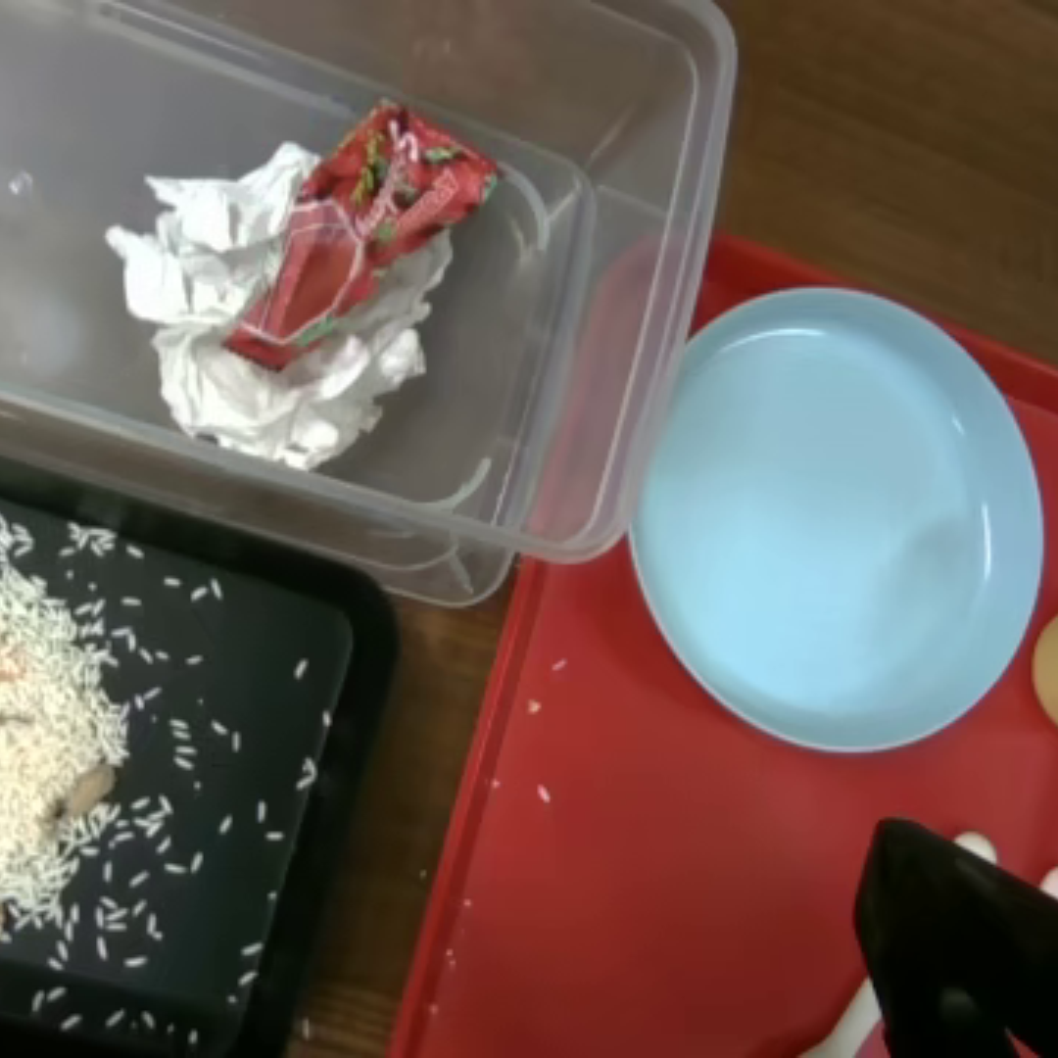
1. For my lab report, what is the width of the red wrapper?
around 3.9 cm
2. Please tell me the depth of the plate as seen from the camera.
around 39.4 cm
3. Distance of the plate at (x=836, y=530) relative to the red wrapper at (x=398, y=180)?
around 22.7 cm
